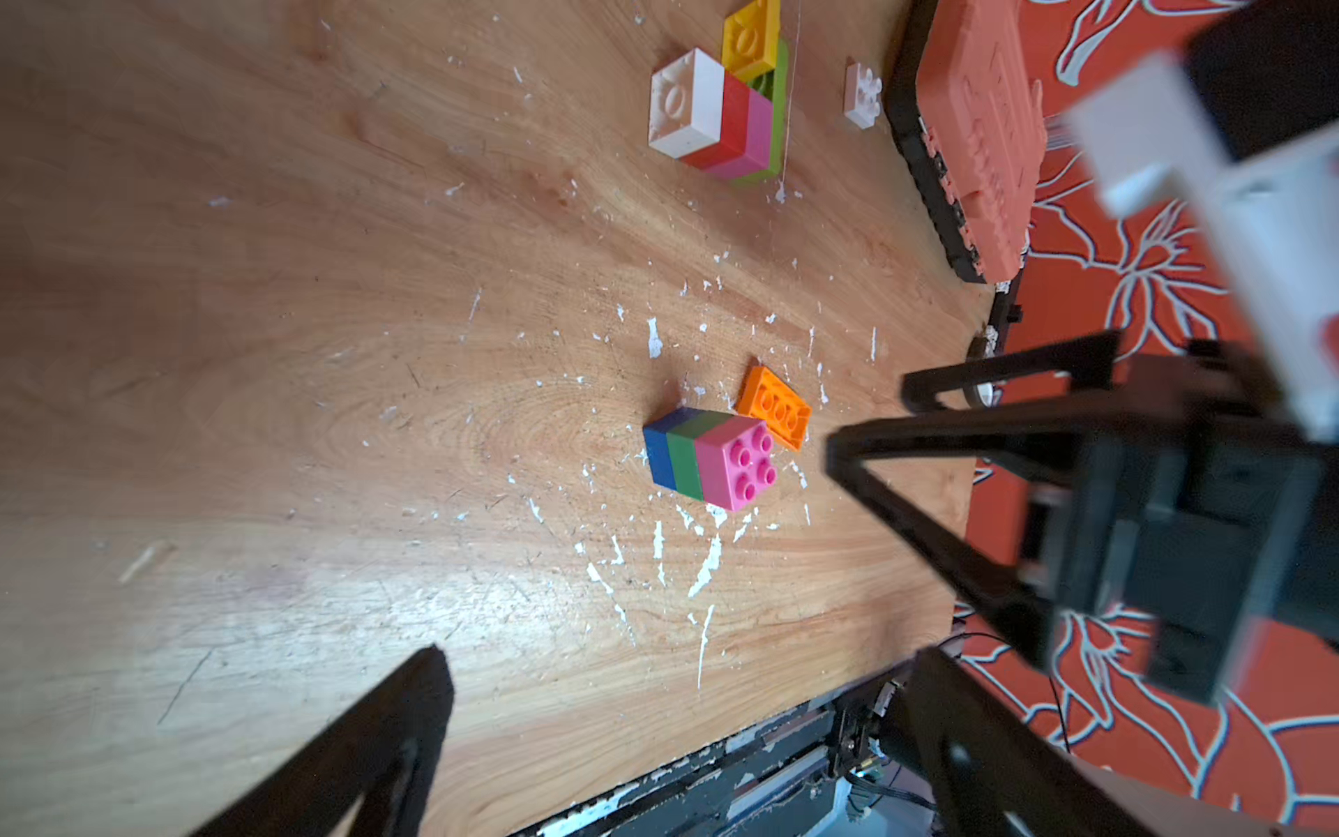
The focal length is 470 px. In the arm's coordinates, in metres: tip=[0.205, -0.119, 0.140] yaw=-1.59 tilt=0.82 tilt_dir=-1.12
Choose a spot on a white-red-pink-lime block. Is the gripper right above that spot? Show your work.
White-red-pink-lime block: at (724, 116)
Going straight down, the gripper lands at: (457, 510)
Gap right in the picture ≈ 0.118 m
Gap up in the picture ≈ 0.159 m
Picture right, in the arm's axes = (cos(yaw), sin(yaw)) = (cos(-1.59), sin(-1.59)) = (-0.019, -1.000)
Picture up, in the arm's axes = (-sin(yaw), cos(yaw)) = (1.000, -0.019)
Move = gap right × picture right + gap up × picture up = 0.118 × (-0.019, -1.000) + 0.159 × (1.000, -0.019) = (0.157, -0.121) m
Goal = tip + move = (0.205, -0.119) + (0.157, -0.121) = (0.362, -0.240) m
Distance to move = √(0.157² + (-0.121)²) = 0.198 m
Lined up (within 0.02 m)? 0.198 ≥ 0.02, so no
